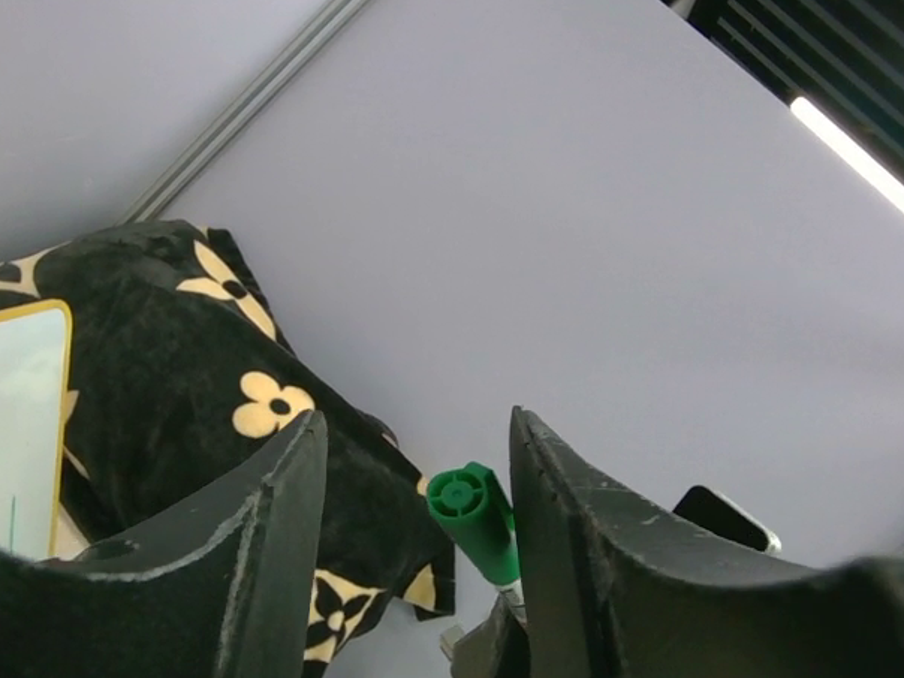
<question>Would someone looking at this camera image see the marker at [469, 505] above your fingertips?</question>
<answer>no</answer>
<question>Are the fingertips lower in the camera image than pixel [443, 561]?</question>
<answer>no</answer>
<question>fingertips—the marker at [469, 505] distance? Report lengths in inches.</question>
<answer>1.1 in</answer>
